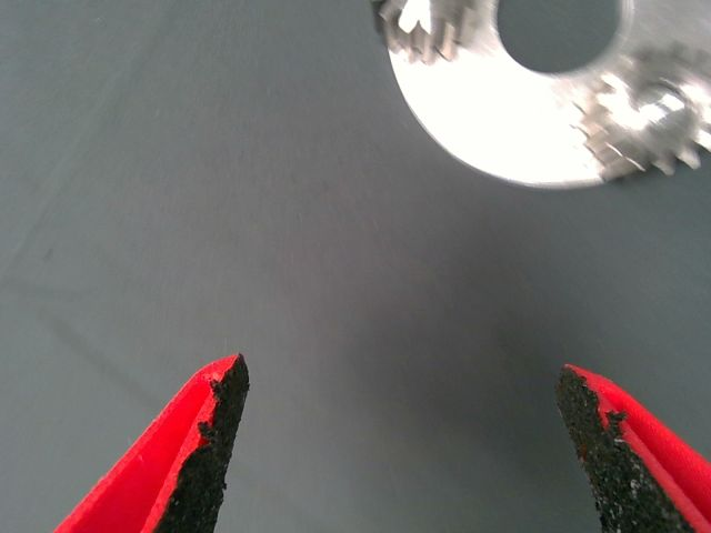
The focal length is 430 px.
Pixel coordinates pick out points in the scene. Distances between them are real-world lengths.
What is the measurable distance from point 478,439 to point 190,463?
0.14m

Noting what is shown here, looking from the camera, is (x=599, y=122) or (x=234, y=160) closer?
(x=599, y=122)

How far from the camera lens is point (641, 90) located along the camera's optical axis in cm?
16.2

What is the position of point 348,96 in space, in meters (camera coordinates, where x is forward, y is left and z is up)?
(0.182, 0.006, 0.074)

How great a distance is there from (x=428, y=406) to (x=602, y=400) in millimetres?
108

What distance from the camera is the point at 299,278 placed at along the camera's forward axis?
0.613 ft

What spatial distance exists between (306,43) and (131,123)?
8.6 cm

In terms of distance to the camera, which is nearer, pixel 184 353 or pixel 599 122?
pixel 599 122

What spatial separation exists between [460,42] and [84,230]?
0.601 feet

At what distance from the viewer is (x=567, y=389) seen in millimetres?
94

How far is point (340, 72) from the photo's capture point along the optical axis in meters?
0.18

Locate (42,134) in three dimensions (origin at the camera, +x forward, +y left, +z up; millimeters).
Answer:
(197, 147, 63)

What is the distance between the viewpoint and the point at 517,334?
0.18 m

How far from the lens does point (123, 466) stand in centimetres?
6.4

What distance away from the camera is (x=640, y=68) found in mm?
163

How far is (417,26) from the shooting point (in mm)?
171

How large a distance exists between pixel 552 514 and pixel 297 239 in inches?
6.21

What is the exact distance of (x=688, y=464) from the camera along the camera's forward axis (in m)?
0.07

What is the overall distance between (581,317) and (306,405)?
12.1 centimetres

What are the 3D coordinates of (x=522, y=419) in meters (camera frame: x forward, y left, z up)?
(0.178, -0.066, -0.062)
